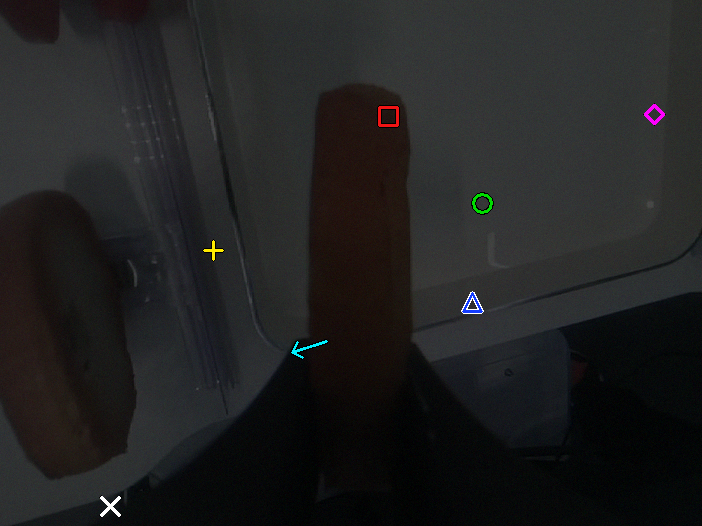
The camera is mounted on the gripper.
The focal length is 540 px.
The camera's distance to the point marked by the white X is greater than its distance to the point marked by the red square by 177 mm.
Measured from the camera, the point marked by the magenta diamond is 299 mm away.
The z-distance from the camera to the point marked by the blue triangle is 280 mm.
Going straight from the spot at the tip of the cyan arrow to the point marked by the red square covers 51 mm.
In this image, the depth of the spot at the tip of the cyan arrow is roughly 110 mm.
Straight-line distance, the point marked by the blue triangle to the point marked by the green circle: 53 mm.
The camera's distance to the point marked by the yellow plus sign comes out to 250 mm.
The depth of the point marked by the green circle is 283 mm.
